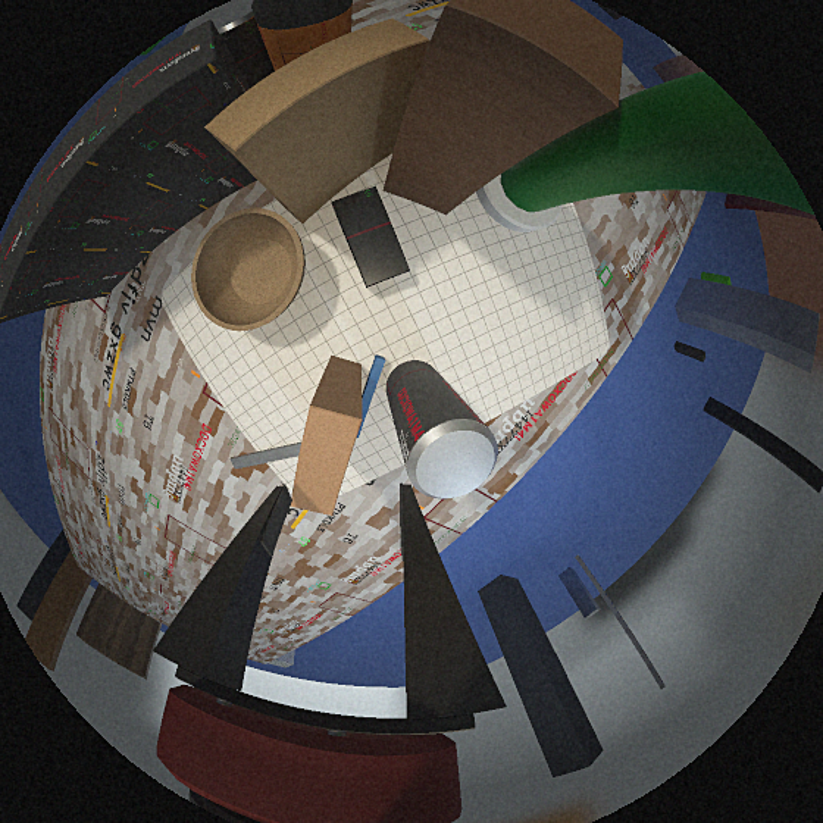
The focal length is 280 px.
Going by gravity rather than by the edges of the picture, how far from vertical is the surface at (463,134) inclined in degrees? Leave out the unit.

0

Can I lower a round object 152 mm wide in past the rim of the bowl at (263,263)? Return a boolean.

False

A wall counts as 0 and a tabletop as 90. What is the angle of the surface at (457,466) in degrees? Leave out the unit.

90

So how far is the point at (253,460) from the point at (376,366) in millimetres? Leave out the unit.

170

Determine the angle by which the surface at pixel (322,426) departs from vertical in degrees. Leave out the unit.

90

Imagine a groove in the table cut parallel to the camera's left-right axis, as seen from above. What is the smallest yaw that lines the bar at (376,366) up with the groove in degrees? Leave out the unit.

69

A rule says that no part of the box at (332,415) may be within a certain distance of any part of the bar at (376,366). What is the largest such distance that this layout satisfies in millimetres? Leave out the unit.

10

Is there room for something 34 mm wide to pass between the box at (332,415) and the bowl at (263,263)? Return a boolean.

True

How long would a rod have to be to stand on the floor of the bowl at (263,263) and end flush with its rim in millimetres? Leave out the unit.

38

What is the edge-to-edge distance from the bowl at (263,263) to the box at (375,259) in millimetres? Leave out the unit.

33

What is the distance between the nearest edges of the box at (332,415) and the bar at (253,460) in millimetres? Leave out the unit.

12

